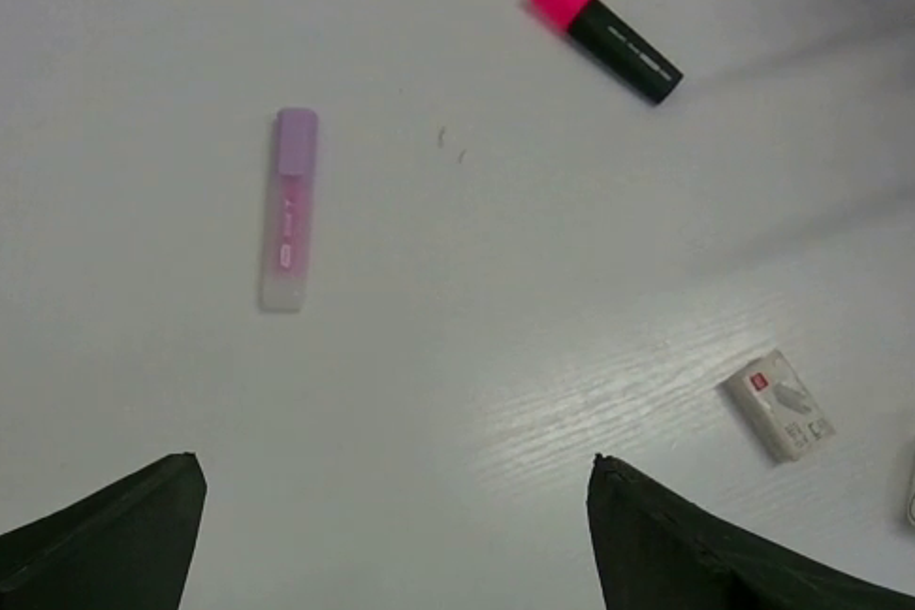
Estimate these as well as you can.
Input: A card covers exactly one half of the image, left or right. Which half must it be if the whitish eraser is showing?
Output: left
Input: If the image were mirrored left to right before planning, on which side, right or left, would the whitish eraser appear?
Output: left
